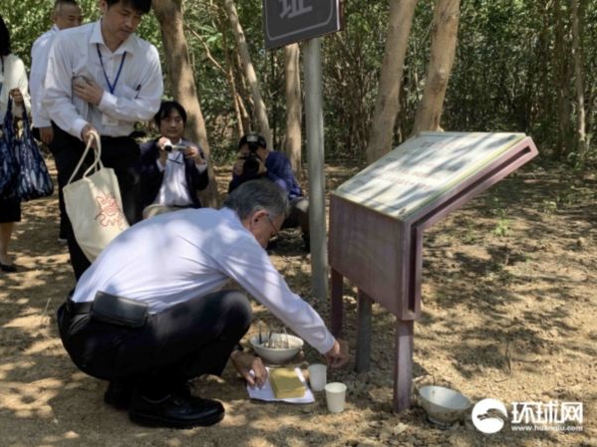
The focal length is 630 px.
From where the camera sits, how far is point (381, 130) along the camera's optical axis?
381 centimetres

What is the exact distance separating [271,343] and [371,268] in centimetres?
76

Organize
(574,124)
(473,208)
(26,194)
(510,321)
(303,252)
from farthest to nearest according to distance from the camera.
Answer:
(574,124)
(473,208)
(303,252)
(26,194)
(510,321)

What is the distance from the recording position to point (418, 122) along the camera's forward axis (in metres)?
3.80

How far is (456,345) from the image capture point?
3.15 m

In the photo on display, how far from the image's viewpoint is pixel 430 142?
8.86 feet

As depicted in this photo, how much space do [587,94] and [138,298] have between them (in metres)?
10.6

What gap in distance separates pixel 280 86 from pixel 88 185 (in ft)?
29.8

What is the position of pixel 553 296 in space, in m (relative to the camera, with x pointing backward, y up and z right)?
(-3.69, -0.43, 1.49)

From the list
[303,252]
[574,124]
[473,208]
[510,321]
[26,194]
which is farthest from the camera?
[574,124]

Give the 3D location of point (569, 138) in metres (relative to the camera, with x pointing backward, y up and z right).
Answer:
(-9.54, 1.28, 4.09)

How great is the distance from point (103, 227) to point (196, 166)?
1.53m

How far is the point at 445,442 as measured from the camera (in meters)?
2.31

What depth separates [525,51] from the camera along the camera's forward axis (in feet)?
40.6

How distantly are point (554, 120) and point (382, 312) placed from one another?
9.03 m

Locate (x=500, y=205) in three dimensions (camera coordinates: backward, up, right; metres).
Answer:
(-6.49, 0.18, 2.08)

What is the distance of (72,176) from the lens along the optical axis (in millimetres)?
2941

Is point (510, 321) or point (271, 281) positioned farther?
point (510, 321)

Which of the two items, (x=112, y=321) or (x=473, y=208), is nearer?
(x=112, y=321)

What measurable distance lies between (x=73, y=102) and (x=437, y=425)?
7.18 feet

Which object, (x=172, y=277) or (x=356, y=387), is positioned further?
(x=356, y=387)

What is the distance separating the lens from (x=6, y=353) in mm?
3151

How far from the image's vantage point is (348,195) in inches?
109
